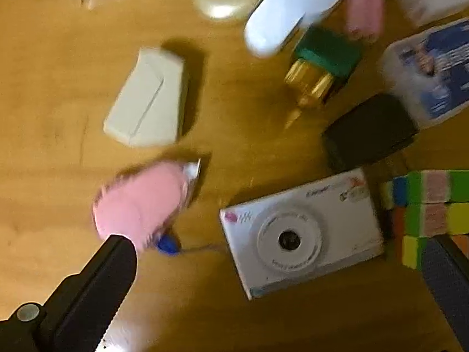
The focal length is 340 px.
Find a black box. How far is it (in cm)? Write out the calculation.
Pixel: (369, 132)
Edge pixels: (353, 107), (381, 160)
Size in the image = sqrt((381 - 353)^2 + (160 - 107)^2) = 60 px
True size: about 3.7 cm
Distance from the camera = focal length * true size / size in the image = 340 * 3.7 / 60 = 21.0 cm
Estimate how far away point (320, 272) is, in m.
0.19
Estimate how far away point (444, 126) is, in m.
0.23
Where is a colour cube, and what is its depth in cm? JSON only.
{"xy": [447, 213], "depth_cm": 16.7}
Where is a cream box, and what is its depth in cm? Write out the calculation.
Pixel: (149, 102)
Edge pixels: (132, 147), (179, 56)
Size in the image = sqrt((179 - 132)^2 + (147 - 56)^2) = 102 px
True size: about 6.2 cm
Distance from the camera = focal length * true size / size in the image = 340 * 6.2 / 102 = 20.7 cm
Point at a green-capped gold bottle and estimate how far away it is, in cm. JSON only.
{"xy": [321, 66], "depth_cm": 19.5}
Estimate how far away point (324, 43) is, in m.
0.20
